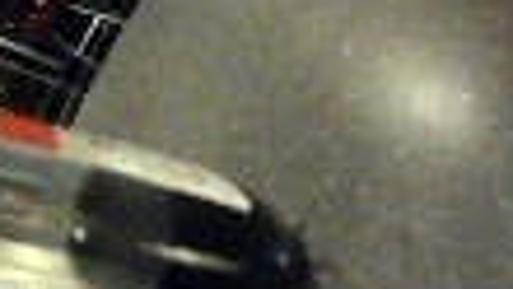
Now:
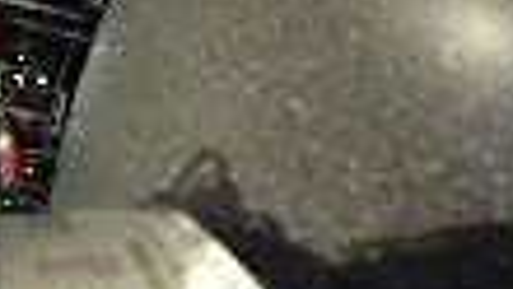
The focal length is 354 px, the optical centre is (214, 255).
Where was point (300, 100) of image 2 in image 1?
[233, 119]
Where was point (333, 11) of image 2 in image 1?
[255, 68]
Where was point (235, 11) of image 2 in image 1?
[200, 67]
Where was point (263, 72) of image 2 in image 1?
[213, 105]
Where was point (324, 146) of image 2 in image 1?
[244, 143]
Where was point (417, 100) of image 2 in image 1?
[292, 112]
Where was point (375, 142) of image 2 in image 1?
[270, 137]
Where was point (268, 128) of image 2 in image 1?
[214, 137]
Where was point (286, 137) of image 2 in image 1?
[224, 141]
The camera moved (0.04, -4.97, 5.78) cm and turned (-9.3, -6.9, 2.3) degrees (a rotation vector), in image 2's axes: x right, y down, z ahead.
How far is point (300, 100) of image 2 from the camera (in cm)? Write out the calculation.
Same point in image 1: (233, 119)
Lens distortion: too large to triangulate
Estimated depth ≈ 9.8 cm
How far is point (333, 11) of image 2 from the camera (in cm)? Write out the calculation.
Same point in image 1: (255, 68)
Lens distortion: too large to triangulate
Estimated depth ≈ 8.6 cm
